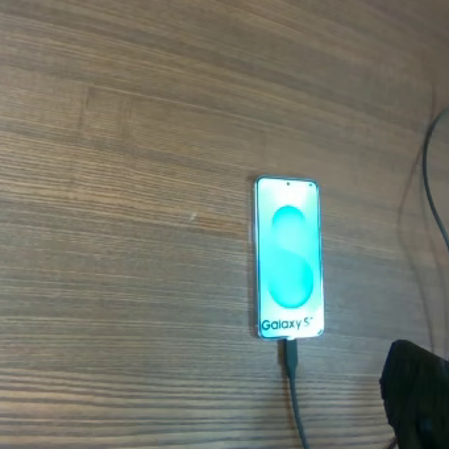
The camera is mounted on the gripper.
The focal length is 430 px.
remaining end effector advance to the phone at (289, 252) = 26.6 cm
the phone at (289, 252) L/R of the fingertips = right
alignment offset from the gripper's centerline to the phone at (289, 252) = 10.0 cm to the right; 13.3 cm down
